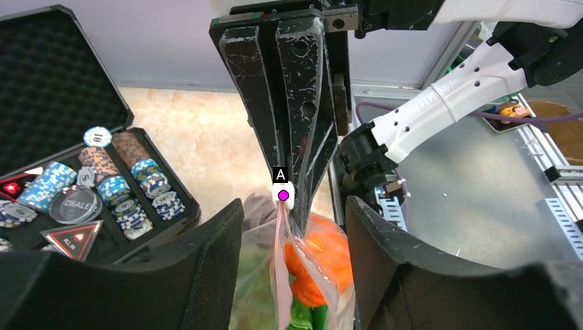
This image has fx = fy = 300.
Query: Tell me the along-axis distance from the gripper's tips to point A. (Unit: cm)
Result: 1.5 cm
